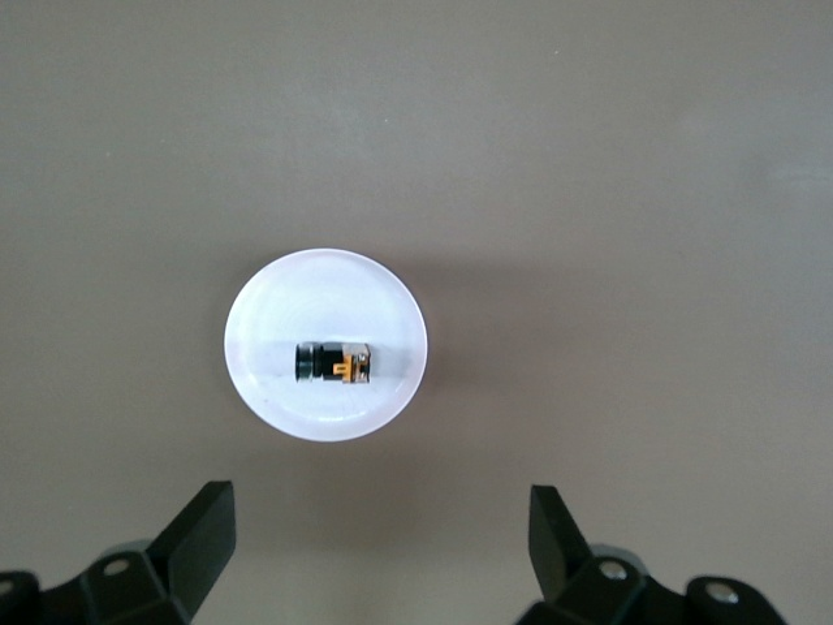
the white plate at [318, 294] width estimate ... 18.3 cm
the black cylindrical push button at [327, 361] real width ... 3.4 cm
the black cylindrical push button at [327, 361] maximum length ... 6.6 cm
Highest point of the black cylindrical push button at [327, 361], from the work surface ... 3.8 cm
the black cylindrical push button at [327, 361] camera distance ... 45.0 cm
